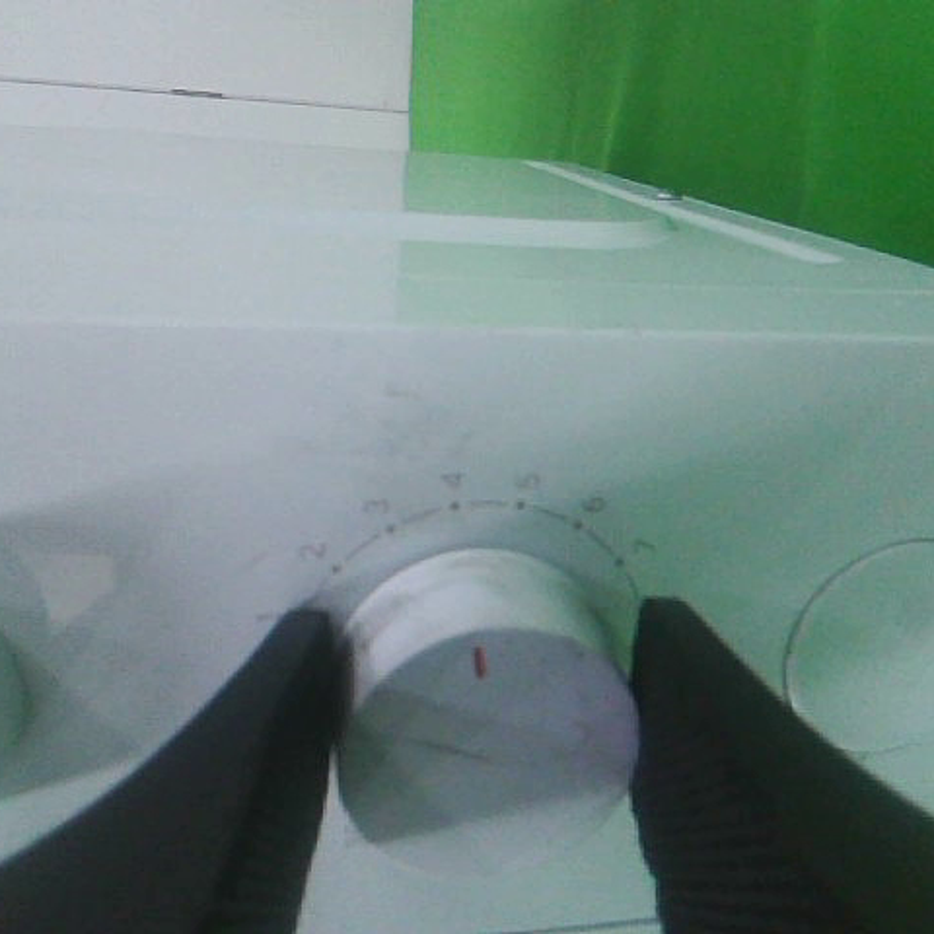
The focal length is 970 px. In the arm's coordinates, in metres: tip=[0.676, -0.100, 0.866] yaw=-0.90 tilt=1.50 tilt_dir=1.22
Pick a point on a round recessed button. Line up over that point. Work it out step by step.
Round recessed button: pixel (899, 641)
Where the gripper would land: (473, 684)
Offset right in the image ~ -0.002 m
Offset up in the image ~ 0.010 m
Image right, in the arm's axes = (cos(yaw), sin(yaw)) = (cos(-0.90), sin(-0.90)) = (0.622, -0.783)
Image up, in the arm's axes = (-sin(yaw), cos(yaw)) = (0.783, 0.622)
Move = offset right * image right + offset up * image up = -0.002 * (0.622, -0.783) + 0.010 * (0.783, 0.622) = (0.007, 0.008) m
New position = tip + move = (0.676, -0.100) + (0.007, 0.008) = (0.683, -0.092) m
Distance to move = sqrt(0.007**2 + 0.008**2) = 0.011 m
Lined up already (within 0.02 m)? 0.011 < 0.02, so yes
